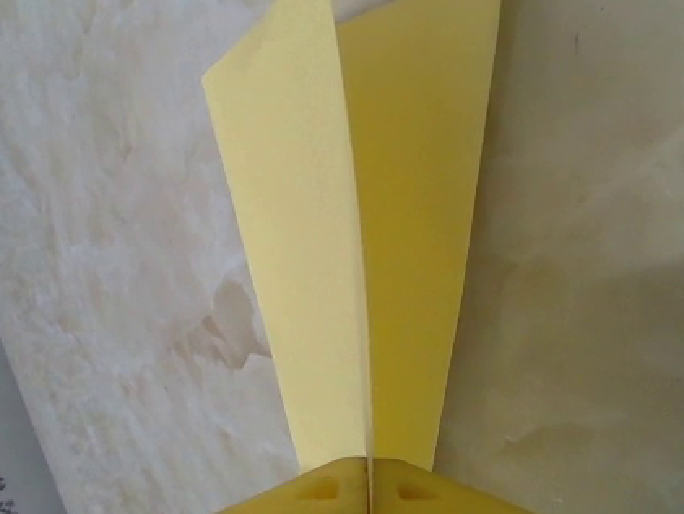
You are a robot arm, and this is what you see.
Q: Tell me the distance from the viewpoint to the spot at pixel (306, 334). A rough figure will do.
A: 6 inches
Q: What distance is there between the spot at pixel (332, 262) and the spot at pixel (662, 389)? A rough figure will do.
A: 3 inches
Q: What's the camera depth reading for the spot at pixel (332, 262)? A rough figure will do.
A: 5 inches
